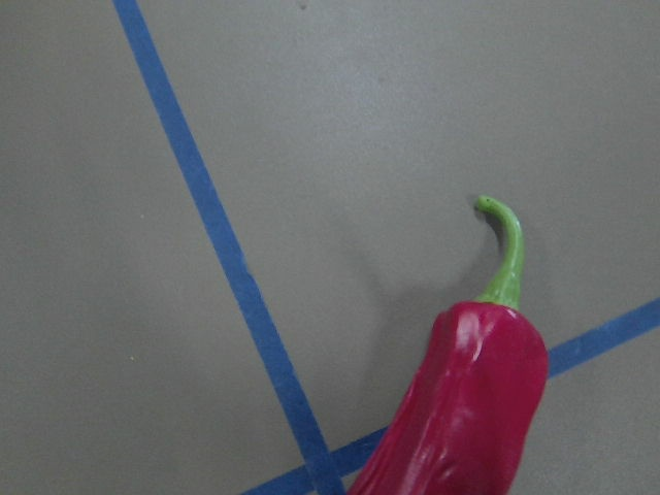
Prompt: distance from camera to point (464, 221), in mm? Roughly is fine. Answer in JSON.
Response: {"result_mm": 199}

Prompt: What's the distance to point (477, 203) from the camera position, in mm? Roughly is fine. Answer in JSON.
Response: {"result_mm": 200}

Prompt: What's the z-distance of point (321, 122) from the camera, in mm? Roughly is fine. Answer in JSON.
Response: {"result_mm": 207}

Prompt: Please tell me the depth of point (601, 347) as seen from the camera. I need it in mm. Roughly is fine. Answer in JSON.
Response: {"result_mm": 190}

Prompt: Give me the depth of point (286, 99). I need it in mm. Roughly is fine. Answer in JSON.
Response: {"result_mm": 209}

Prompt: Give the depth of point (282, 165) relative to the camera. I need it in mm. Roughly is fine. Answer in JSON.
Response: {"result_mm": 204}

